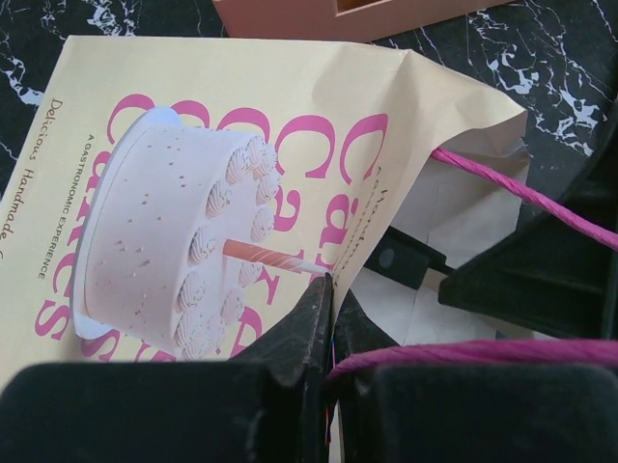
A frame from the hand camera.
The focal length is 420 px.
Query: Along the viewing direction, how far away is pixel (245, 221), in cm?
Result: 15.5
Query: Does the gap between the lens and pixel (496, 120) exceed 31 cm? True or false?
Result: false
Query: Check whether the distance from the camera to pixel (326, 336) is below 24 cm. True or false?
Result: true
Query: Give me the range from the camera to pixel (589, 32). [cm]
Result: 32.7
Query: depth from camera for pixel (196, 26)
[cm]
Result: 37.9
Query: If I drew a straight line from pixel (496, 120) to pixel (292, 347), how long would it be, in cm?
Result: 10.9
